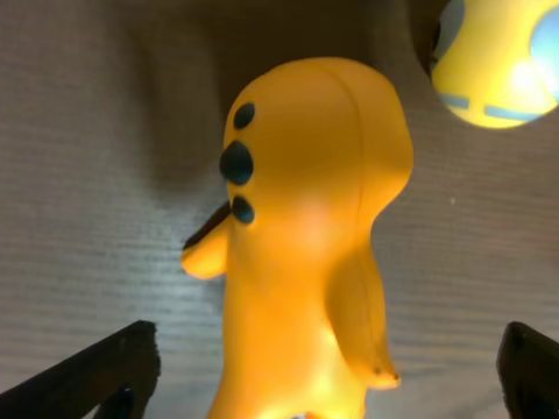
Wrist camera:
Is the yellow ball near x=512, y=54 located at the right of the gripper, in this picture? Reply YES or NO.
YES
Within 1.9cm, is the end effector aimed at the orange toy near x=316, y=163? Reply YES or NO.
NO
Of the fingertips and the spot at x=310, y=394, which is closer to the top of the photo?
the fingertips
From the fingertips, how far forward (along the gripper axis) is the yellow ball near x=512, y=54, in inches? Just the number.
2.5
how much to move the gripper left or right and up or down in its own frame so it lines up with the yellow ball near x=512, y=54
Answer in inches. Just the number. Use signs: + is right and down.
(2.5, -2.5)
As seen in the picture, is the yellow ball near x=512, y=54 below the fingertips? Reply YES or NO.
NO
